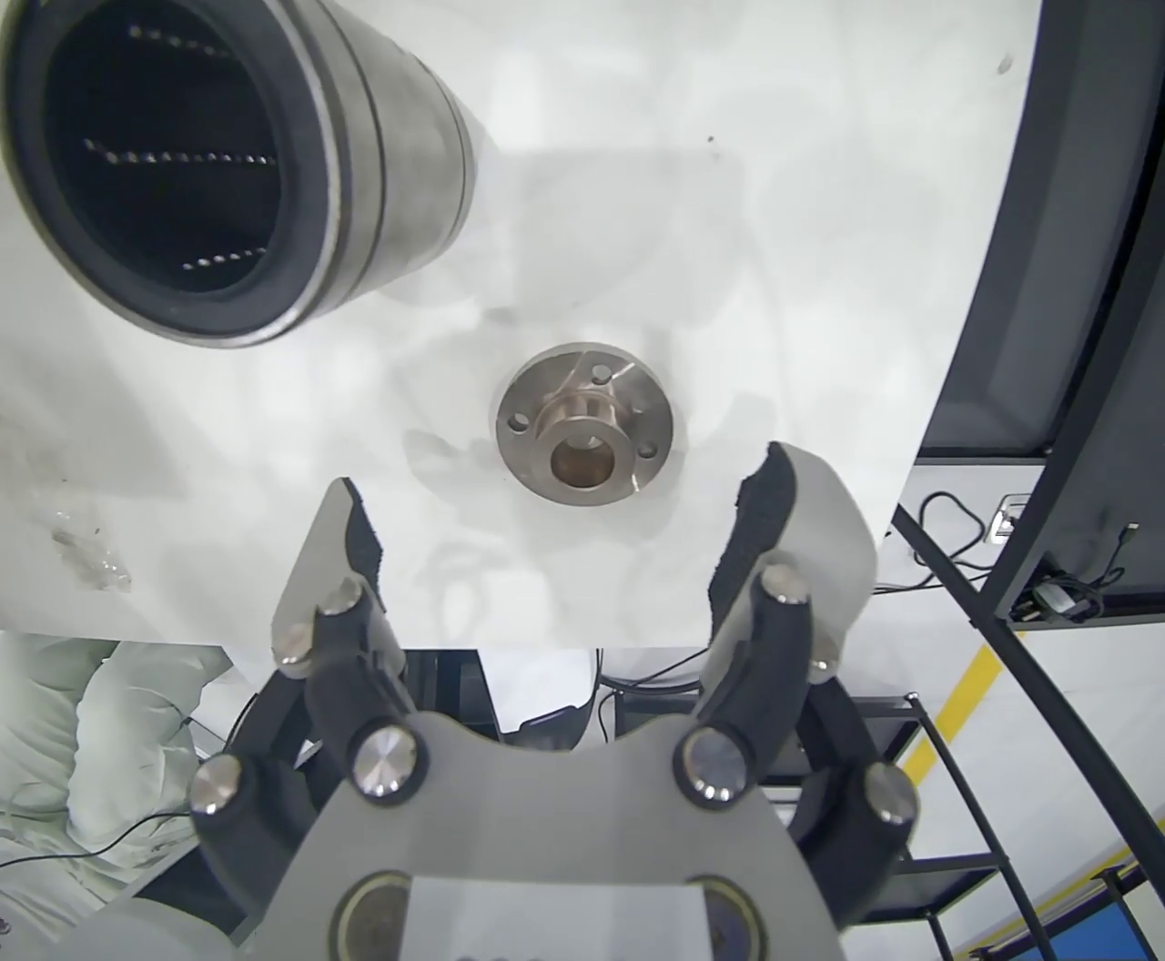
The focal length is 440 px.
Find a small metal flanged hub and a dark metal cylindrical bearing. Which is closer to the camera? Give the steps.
Small metal flanged hub: at (584, 419), depth ≈ 12.7 cm
Dark metal cylindrical bearing: at (228, 171), depth ≈ 8.3 cm
Compare the depths: 8.3 < 12.7
Closer to the camera: dark metal cylindrical bearing
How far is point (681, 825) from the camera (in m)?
0.05
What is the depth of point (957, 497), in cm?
80.3
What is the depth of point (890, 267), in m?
0.11
